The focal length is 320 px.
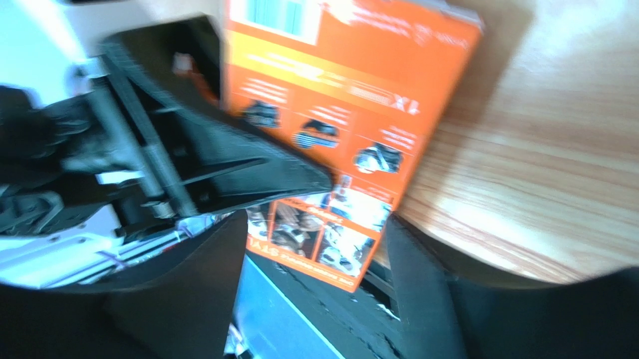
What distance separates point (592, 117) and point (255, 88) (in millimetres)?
134

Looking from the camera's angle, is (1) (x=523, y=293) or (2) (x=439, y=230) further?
(2) (x=439, y=230)

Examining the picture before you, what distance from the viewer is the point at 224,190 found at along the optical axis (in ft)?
0.615

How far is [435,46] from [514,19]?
0.109 ft

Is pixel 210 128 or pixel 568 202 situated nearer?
pixel 568 202

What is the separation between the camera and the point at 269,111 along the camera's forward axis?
157 mm

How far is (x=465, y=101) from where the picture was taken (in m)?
0.145

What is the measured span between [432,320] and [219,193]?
0.139 meters

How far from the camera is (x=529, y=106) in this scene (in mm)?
125

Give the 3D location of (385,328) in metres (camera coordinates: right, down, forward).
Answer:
(0.057, 0.123, 0.262)

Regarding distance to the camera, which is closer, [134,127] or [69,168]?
[134,127]

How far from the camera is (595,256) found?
125 millimetres

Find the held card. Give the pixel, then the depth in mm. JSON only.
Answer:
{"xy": [352, 89], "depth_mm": 138}

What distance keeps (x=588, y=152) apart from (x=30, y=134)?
0.265 m

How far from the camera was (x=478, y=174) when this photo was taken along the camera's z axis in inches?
6.01

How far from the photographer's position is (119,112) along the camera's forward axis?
0.159 m

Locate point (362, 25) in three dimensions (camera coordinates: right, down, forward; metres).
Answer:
(0.019, -0.060, 0.126)

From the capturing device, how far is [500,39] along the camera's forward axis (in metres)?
0.125
